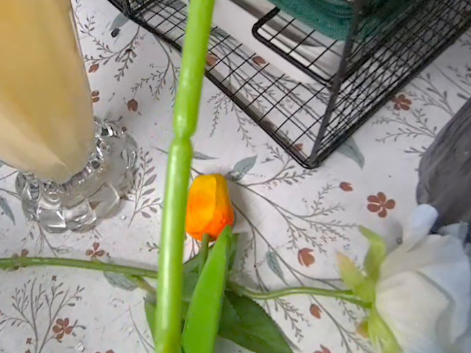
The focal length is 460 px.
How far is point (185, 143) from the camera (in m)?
0.09
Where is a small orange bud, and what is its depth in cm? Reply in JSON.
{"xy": [208, 193], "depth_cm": 29.6}
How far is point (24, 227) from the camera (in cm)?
34.0
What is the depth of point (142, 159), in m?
0.35
